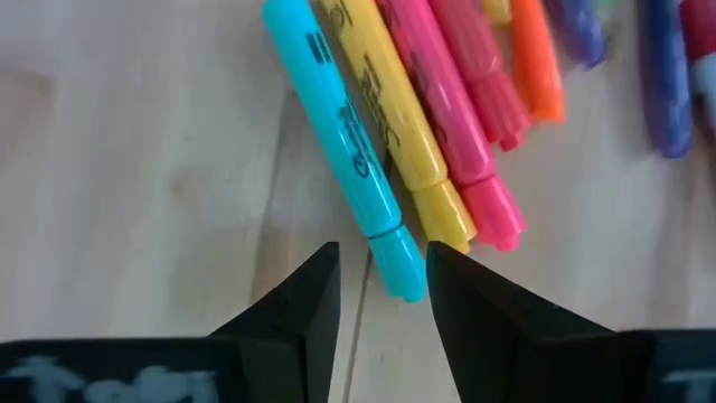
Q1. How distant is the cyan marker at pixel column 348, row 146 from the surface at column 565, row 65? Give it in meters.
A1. Around 0.097 m, point to point.

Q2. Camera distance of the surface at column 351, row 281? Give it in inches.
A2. The camera is 5.7 in from the surface at column 351, row 281.

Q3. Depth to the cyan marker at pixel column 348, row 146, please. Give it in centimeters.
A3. The camera is 12.8 cm from the cyan marker at pixel column 348, row 146.

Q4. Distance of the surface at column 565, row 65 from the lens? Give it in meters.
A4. About 0.147 m from the camera.

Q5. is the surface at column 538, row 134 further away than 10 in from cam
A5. nope

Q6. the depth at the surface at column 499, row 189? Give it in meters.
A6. 0.133 m.

